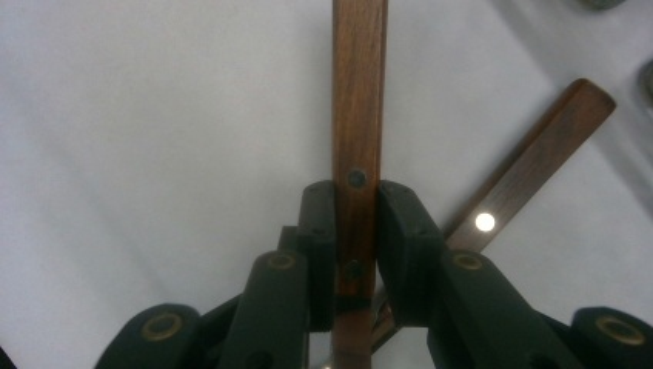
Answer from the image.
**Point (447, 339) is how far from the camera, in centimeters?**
about 6.2 centimeters

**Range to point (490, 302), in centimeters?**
about 5.6 centimeters

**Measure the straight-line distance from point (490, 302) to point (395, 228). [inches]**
about 1.0 inches

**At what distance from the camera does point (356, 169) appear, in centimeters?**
about 8.2 centimeters

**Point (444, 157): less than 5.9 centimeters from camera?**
no

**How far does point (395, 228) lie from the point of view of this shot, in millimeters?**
about 75 millimeters

